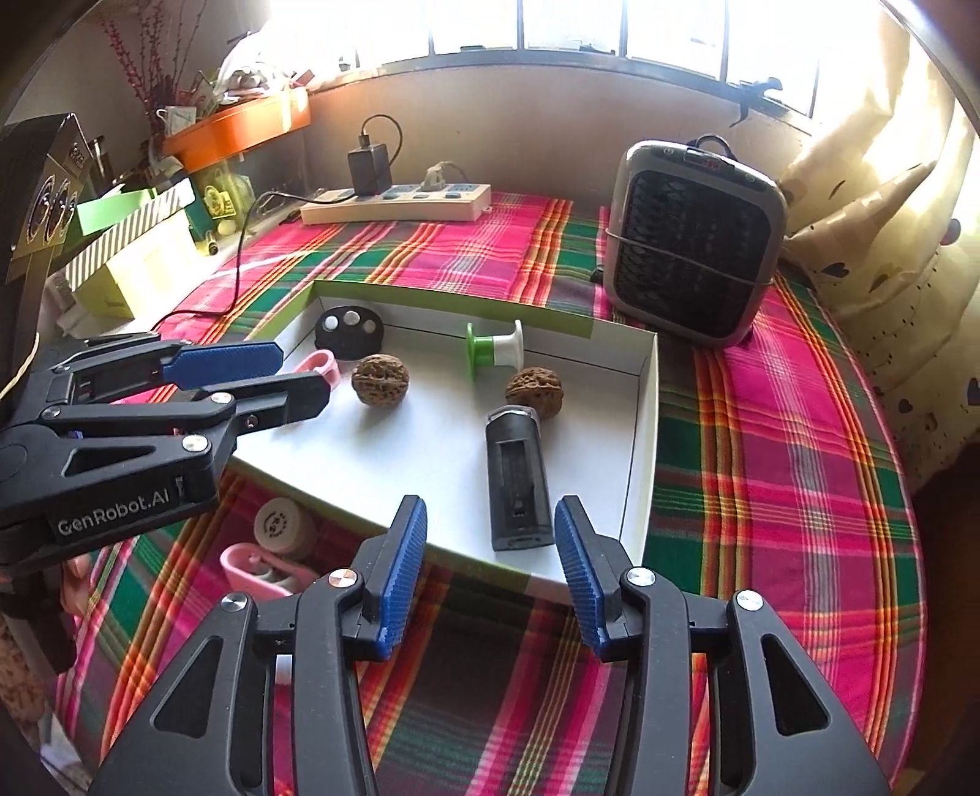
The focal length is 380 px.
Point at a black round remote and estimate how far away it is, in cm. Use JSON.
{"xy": [350, 331], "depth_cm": 22.7}
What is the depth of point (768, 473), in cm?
17.5
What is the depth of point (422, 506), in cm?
11.6
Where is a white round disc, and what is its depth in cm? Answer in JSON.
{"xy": [279, 521], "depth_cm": 14.7}
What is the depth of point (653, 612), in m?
0.06
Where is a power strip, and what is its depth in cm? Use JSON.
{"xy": [399, 202], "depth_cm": 38.6}
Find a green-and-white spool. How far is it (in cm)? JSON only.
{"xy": [493, 351], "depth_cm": 20.4}
